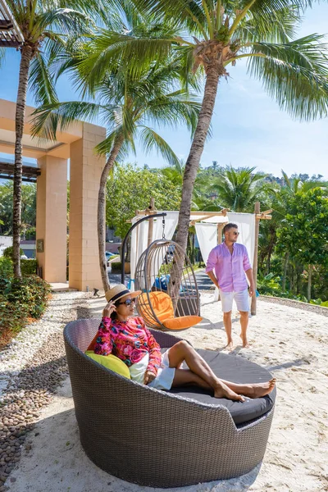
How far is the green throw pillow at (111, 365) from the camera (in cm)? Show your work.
Edge pixels: (86, 351), (130, 374)
Physical size ≈ 33.9 cm
Size in pixels = √((130 − 86)² + (374 − 351)²) = 50 px
Focal length ≈ 360 px
Distance = focal length × physical size ÷ size in pixels = 360 × 33.9 ÷ 50 = 244.1 cm
